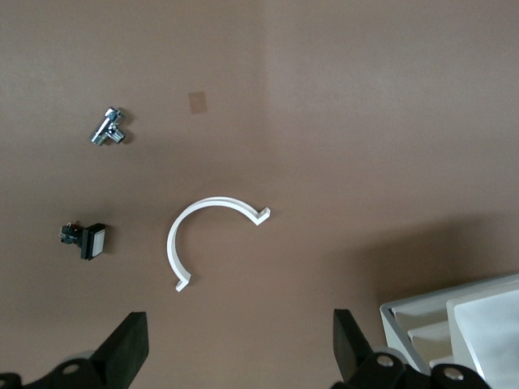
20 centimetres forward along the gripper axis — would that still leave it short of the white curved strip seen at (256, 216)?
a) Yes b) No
a
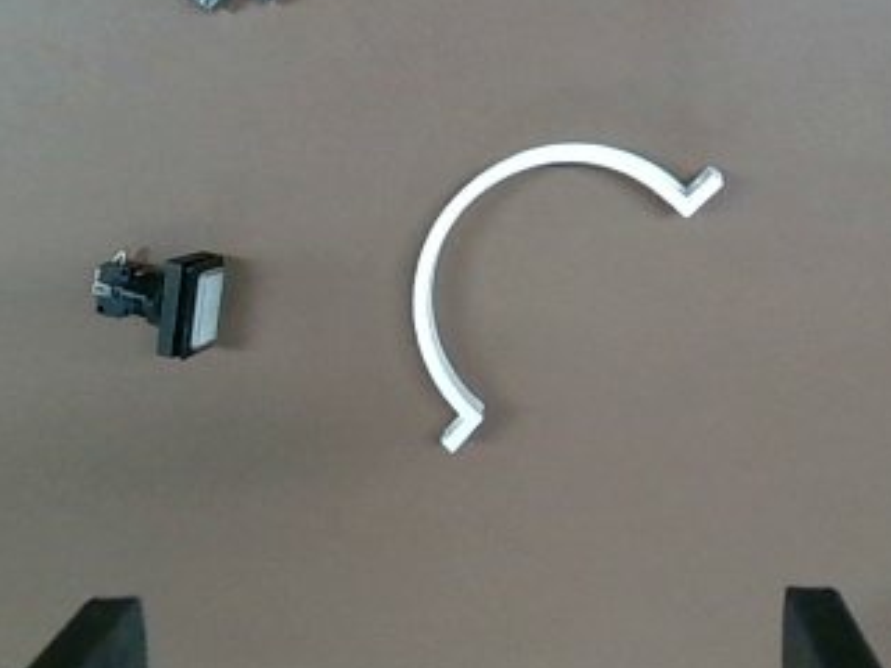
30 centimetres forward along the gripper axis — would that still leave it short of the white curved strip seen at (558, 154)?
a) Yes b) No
a
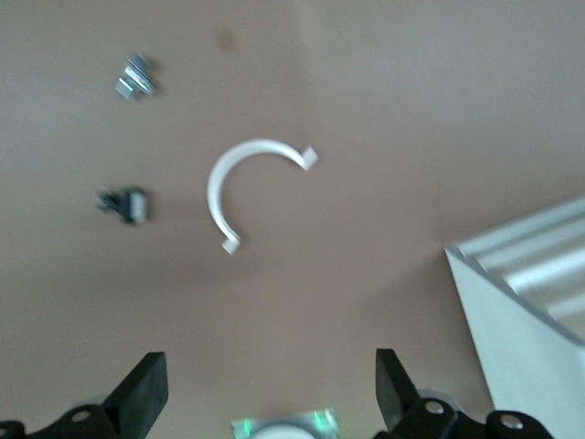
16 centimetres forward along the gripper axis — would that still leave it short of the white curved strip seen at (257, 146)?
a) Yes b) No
a
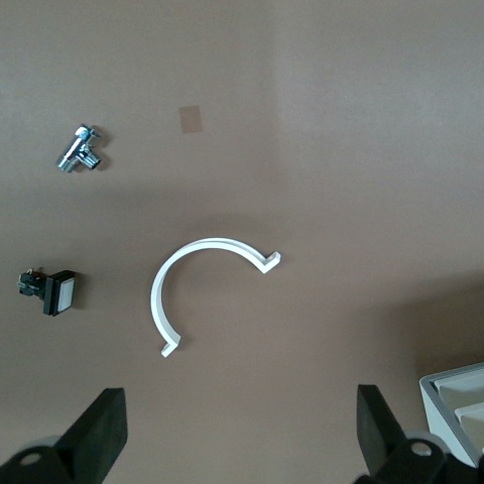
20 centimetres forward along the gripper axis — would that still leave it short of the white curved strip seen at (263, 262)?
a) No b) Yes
b
